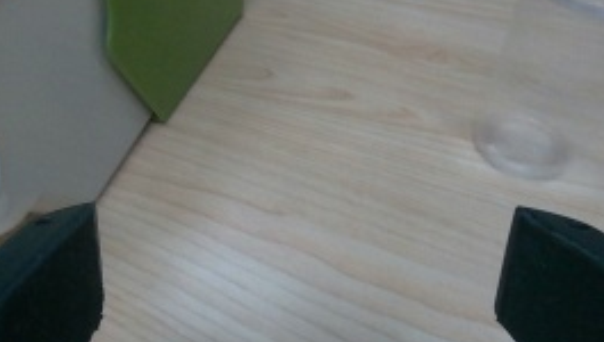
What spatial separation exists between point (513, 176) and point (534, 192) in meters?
0.012

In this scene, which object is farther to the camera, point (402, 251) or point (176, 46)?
point (176, 46)

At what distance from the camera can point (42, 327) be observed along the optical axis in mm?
66

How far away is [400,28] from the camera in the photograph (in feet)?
1.133

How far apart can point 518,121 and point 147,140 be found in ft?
0.597

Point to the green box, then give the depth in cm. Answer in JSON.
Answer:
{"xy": [167, 5], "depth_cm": 24.2}

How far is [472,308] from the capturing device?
0.210 m

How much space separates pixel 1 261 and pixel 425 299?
177 millimetres

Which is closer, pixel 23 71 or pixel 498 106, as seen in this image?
pixel 23 71

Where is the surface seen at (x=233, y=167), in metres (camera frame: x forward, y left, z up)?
(0.254, 0.036, 0.001)

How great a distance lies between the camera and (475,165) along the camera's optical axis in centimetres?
26.4

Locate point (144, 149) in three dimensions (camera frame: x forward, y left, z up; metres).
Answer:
(0.259, 0.084, 0.011)

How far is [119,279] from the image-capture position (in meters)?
0.207

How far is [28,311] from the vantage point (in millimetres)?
63

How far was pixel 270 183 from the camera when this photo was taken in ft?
0.814

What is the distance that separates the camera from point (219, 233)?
0.742 ft

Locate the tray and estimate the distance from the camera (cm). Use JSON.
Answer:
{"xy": [42, 83], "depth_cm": 17.3}

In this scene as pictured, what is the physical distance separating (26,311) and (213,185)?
7.21 inches

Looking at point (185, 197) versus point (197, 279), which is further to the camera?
point (185, 197)
